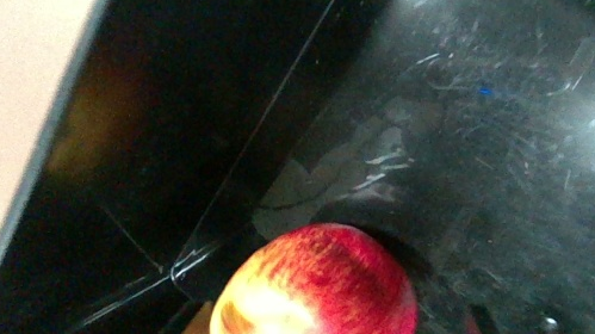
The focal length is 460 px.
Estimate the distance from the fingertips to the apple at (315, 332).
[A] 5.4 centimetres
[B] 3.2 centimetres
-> B
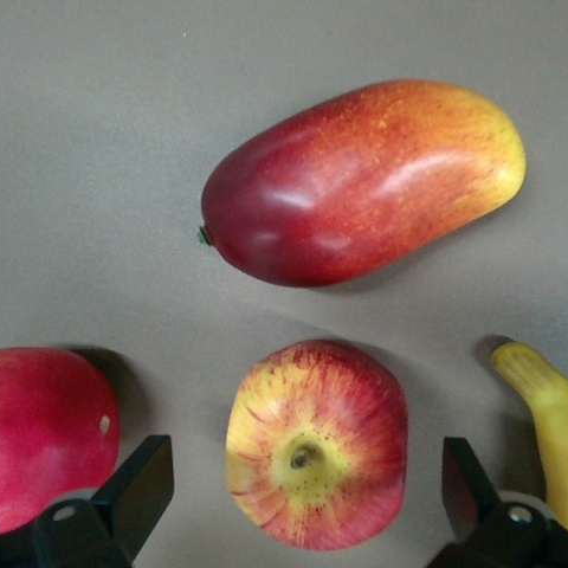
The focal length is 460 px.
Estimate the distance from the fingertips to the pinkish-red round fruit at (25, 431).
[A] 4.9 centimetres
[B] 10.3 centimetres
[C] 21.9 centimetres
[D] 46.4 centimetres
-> B
